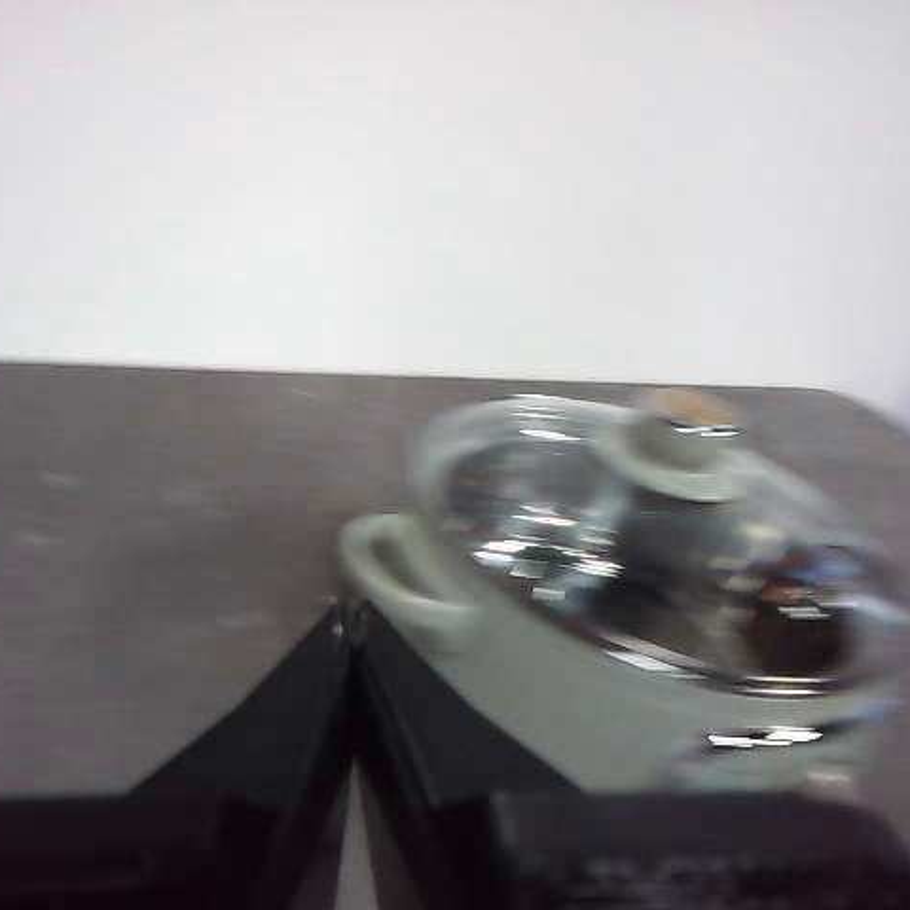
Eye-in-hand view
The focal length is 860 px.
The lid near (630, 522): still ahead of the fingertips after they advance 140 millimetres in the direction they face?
yes

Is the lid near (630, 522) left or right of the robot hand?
right

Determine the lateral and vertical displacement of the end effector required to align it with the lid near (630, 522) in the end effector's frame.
right: 139 millimetres and down: 112 millimetres

